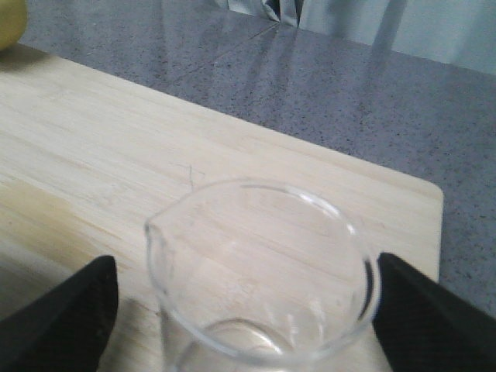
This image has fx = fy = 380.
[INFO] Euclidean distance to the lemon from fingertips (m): 0.25
